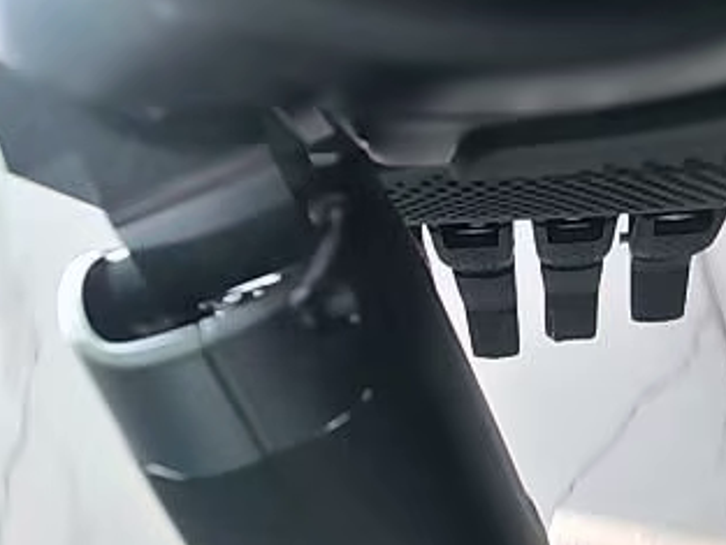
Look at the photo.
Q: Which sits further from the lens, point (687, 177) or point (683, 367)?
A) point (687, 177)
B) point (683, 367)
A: B
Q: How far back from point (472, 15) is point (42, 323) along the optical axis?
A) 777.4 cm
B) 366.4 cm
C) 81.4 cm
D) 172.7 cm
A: C
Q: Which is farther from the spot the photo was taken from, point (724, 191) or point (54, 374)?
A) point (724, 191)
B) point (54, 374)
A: B
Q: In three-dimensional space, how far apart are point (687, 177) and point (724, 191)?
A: 0.8 cm
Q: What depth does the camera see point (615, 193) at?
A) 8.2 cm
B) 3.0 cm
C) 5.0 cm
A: A
